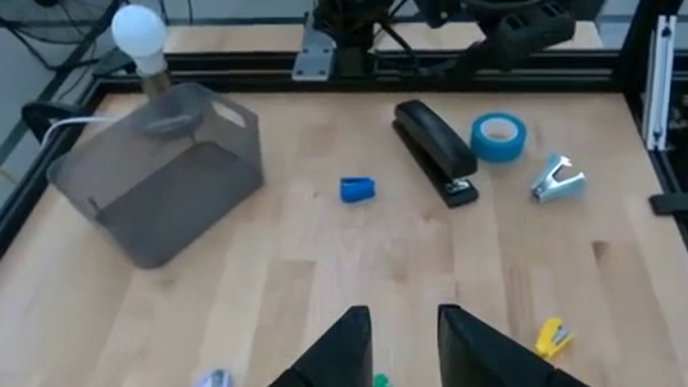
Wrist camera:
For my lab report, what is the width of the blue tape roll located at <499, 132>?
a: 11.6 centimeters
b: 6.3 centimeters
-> b
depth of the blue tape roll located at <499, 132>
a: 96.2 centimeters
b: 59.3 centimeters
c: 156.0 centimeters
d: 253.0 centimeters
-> b
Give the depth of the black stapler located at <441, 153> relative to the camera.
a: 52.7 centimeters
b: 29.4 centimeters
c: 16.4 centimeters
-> a
